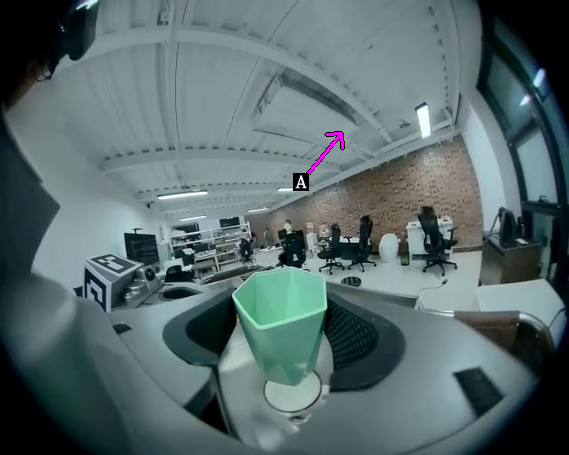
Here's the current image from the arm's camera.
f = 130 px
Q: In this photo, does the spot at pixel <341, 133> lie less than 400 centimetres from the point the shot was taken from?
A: Yes
